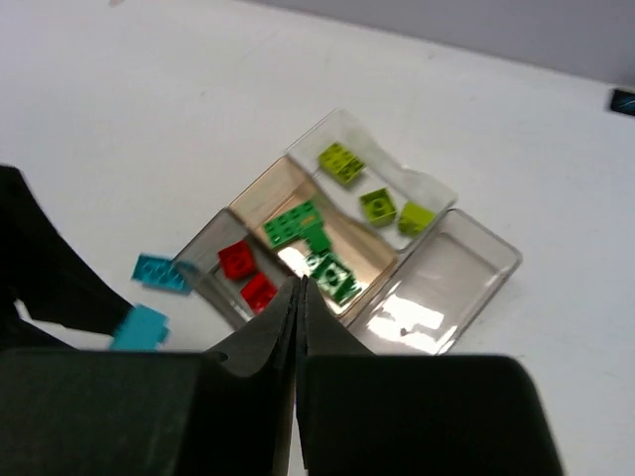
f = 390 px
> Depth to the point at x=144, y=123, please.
Looks like 20.8 in.
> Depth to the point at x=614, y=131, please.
Looks like 16.7 in.
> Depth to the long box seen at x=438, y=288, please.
Looks like 15.7 in.
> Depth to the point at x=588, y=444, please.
Looks like 13.3 in.
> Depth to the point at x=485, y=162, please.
Looks like 17.2 in.
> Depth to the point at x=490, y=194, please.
Looks like 16.6 in.
